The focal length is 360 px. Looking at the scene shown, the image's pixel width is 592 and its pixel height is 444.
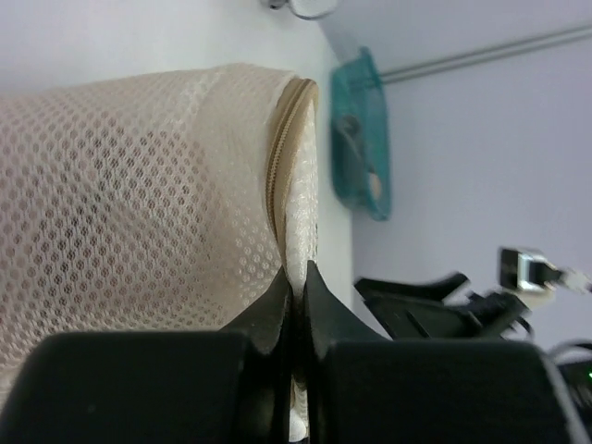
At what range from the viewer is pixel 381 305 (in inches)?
12.02

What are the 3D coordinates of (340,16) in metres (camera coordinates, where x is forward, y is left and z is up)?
(0.756, -0.083, 0.437)

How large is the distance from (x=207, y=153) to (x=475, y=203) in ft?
2.645

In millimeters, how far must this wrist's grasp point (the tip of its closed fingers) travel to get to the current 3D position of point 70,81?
221

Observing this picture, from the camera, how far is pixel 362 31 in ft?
2.627

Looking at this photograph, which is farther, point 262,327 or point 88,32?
point 88,32

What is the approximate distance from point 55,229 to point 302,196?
9.6 cm

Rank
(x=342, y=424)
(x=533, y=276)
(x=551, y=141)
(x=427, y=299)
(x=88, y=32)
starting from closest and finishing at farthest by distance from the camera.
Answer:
(x=342, y=424) → (x=88, y=32) → (x=533, y=276) → (x=427, y=299) → (x=551, y=141)

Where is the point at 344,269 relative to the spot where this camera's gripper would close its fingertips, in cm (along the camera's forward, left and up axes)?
(62.6, -9.4, -8.0)

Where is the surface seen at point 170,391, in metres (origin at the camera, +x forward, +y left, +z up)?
(0.031, 0.011, -0.014)

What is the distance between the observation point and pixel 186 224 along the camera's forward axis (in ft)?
0.457

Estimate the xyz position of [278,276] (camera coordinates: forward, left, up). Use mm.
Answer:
(125, 8, -18)

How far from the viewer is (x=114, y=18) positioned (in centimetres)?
28.5

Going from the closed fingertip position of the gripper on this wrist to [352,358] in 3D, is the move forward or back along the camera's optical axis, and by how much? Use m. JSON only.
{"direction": "back", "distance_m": 0.116}

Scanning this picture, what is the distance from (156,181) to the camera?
13.7 centimetres

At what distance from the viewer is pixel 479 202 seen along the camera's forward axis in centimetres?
81.4

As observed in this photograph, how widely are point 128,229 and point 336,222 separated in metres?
0.630

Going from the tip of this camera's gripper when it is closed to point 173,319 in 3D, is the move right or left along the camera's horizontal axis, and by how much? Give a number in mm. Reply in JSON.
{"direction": "left", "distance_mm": 50}

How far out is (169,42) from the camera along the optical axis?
1.116 feet

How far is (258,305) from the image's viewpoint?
0.098 meters

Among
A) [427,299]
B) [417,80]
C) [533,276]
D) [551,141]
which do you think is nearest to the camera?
[533,276]

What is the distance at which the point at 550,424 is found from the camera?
0.029m

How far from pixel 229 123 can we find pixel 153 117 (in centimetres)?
3.0

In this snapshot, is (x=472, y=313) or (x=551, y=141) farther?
(x=551, y=141)

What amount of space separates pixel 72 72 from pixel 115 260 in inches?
7.29

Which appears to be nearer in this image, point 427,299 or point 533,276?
point 533,276

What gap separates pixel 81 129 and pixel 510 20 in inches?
35.23
